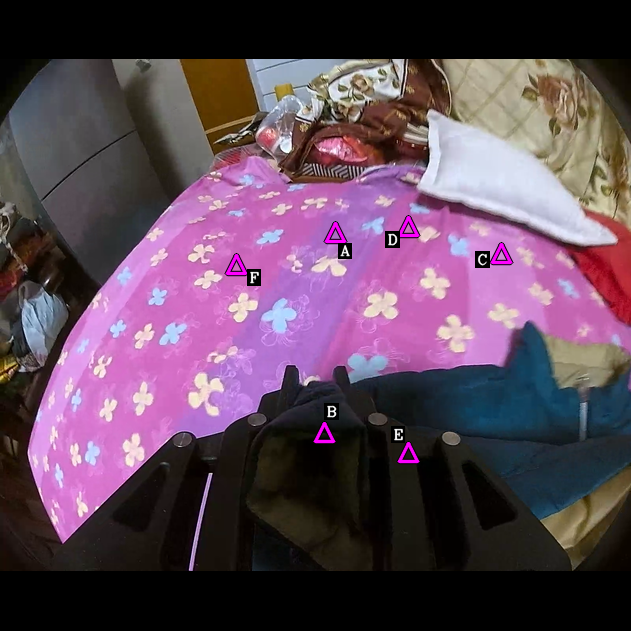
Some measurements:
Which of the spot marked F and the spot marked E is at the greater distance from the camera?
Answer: spot marked F
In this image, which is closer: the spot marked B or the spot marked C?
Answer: spot marked B
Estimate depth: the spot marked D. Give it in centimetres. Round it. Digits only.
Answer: 31
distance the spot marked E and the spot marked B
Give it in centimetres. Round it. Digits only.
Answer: 3
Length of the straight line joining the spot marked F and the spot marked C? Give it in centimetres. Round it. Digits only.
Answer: 38
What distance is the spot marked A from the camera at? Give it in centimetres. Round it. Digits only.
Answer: 33
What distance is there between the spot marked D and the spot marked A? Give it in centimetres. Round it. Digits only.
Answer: 11
